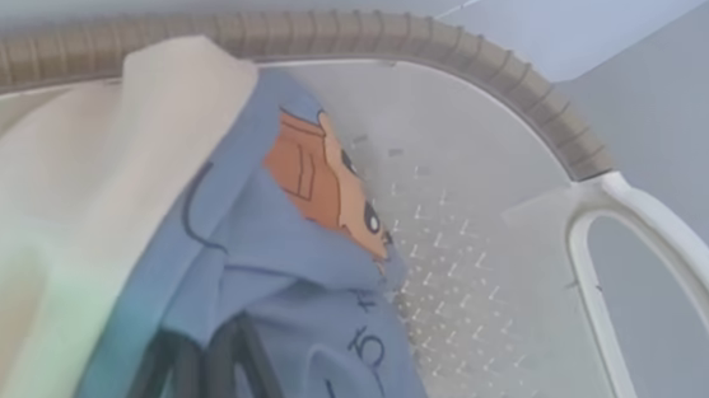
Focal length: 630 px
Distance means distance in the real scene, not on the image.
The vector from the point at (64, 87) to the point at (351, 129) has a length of 90 millimetres.
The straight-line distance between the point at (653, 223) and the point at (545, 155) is 31 millimetres.
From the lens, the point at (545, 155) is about 185 millimetres away.
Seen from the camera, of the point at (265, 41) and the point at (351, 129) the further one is the point at (351, 129).
